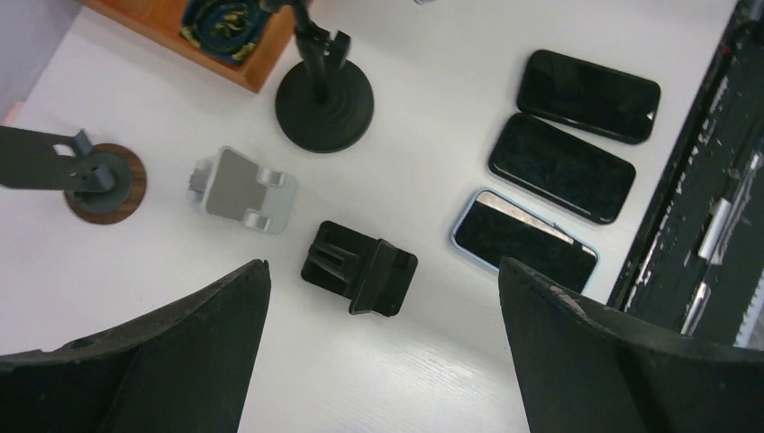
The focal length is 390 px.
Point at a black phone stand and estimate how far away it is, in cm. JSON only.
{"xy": [357, 266], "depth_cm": 33.9}
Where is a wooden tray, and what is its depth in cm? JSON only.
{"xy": [150, 17], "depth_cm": 45.9}
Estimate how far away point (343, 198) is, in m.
0.435
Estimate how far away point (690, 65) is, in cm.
44.2
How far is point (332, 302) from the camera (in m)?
0.423
